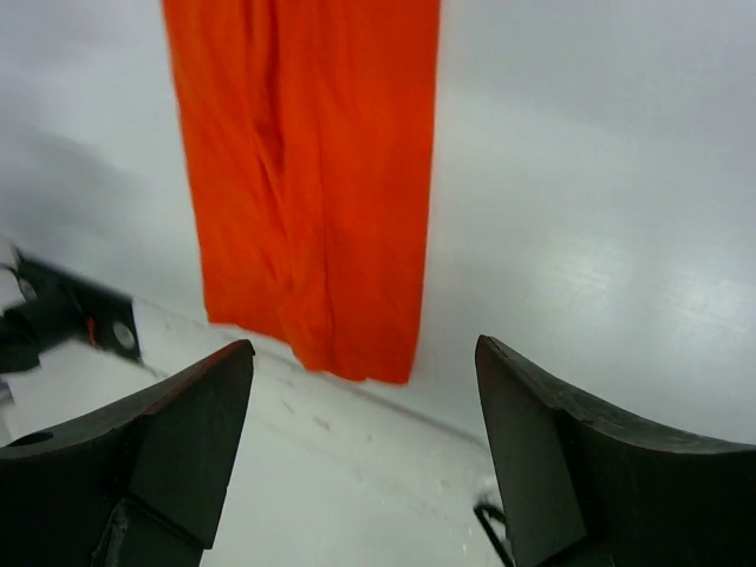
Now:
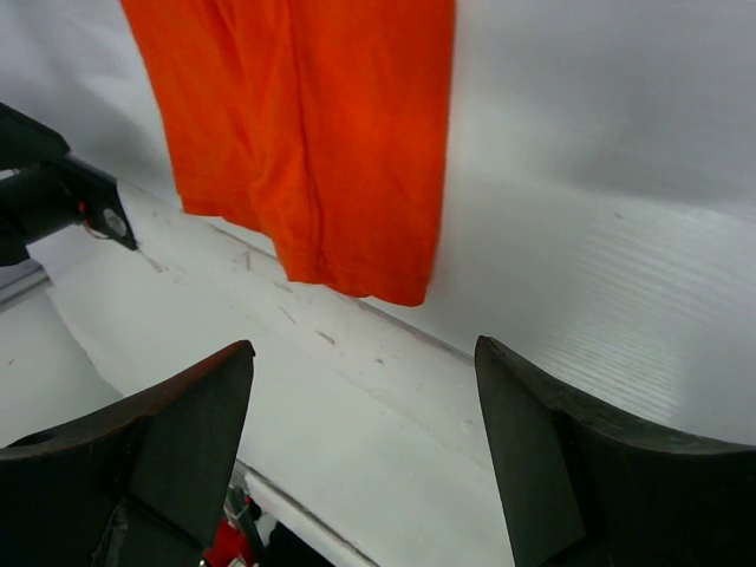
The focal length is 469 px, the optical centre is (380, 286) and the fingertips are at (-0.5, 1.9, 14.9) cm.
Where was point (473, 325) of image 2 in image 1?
[446, 396]
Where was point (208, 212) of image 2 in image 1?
[231, 322]
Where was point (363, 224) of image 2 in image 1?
[365, 326]
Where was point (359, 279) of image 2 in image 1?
[360, 367]
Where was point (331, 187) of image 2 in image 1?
[342, 301]
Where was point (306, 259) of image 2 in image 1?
[322, 355]
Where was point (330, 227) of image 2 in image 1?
[339, 330]
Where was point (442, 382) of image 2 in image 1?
[422, 450]
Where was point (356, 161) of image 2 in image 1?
[361, 283]
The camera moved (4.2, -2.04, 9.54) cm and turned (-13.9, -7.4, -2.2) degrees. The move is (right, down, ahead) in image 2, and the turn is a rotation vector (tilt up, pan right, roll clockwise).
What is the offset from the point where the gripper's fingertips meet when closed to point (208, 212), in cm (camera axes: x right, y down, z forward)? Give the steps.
Same point in image 1: (231, 322)
Lens distortion: small
Without the rotation = (231, 322) rotated by (13.9, 7.4, 2.2) degrees = (295, 203)
Disparity in x = 295 - 208 = 87 px
Pixels from centre = 295 - 380 = -85 px
Depth = (focal length × move right - pixels from centre × move ahead) / disparity = (469 × 4.2 - (-85) × 9.54) / 87 = (1969.8 - (-810.9)) / 87 = 2780.7 / 87 = 32.0 cm
Right of the camera = (x - centre x) × depth / focal length = (208 - 380) × 32.0 / 469 = -11.7 cm
Down from the camera = (y - centre y) × depth / focal length = (212 - 286) × 32.0 / 469 = -5.0 cm
Offset = (right, down, depth) - fingertips = (-11.7, -5.0, 32.0) - (-0.5, 1.9, 14.9) = (-11.2, -6.9, 17.1) cm
Between the fingers? no
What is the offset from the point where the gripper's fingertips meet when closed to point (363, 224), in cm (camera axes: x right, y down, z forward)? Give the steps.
Same point in image 1: (365, 326)
Lens distortion: small
Without the rotation = (365, 326) rotated by (13.9, 7.4, 2.2) degrees = (427, 212)
Disparity in x = 427 - 363 = 64 px
Pixels from centre = 427 - 380 = 47 px
Depth = (focal length × move right - pixels from centre × move ahead) / disparity = (469 × 4.2 - 47 × 9.54) / 64 = (1969.8 - 448.38) / 64 = 1521.42 / 64 = 23.8 cm
Right of the camera = (x - centre x) × depth / focal length = (363 - 380) × 23.8 / 469 = -0.9 cm
Down from the camera = (y - centre y) × depth / focal length = (224 - 286) × 23.8 / 469 = -3.1 cm
Offset = (right, down, depth) - fingertips = (-0.9, -3.1, 23.8) - (-0.5, 1.9, 14.9) = (-0.4, -5.0, 8.9) cm
Between the fingers? no
